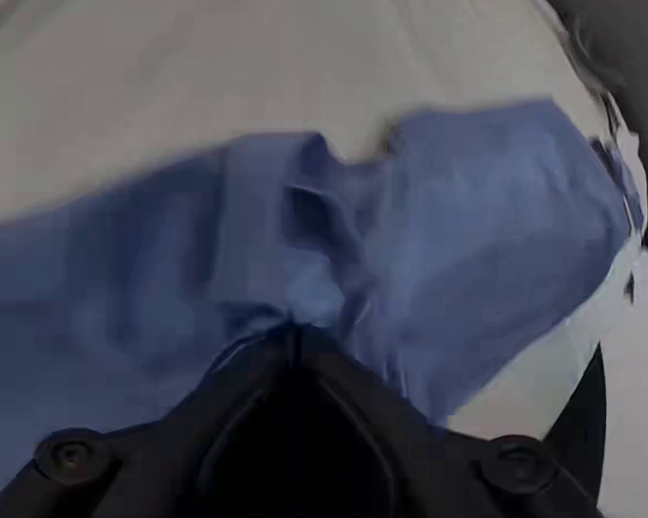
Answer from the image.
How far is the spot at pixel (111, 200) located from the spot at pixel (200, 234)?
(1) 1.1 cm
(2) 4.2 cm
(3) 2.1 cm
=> (2)
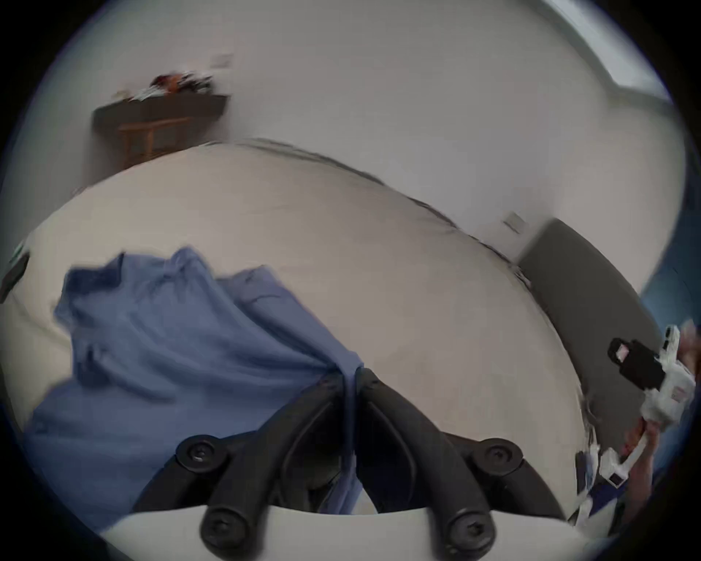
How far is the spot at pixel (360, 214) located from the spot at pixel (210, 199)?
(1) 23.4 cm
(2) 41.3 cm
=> (2)
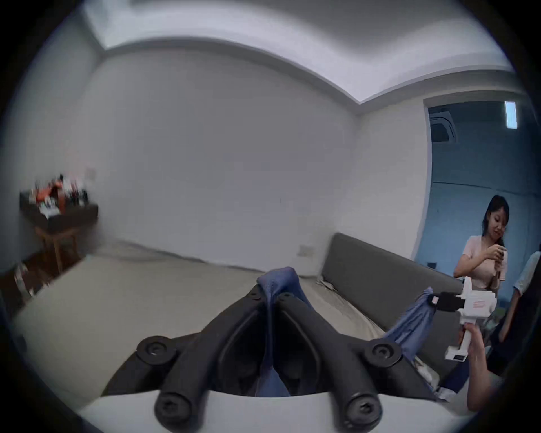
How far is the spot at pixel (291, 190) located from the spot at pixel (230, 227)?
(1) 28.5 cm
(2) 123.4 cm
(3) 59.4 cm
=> (3)
